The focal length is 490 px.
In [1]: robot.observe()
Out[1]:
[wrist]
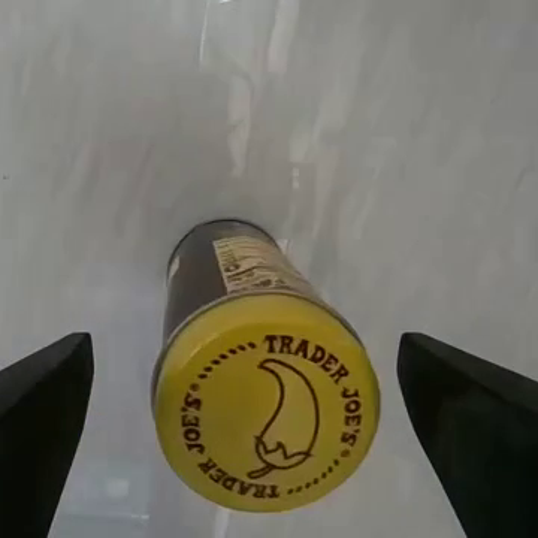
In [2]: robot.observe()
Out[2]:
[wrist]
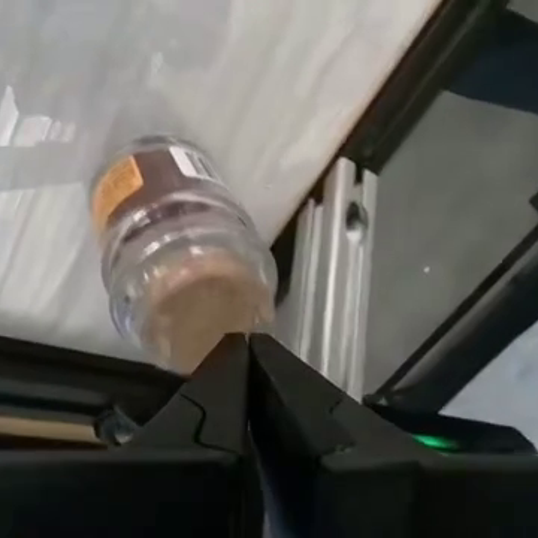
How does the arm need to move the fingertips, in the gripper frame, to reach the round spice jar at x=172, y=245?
1.8 centimetres to the left, 2.4 centimetres up, 0.7 centimetres forward
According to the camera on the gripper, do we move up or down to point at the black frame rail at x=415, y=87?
Up
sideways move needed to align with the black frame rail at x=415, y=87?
5.8 centimetres to the right
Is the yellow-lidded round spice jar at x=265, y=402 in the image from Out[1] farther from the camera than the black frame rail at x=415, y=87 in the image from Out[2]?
No
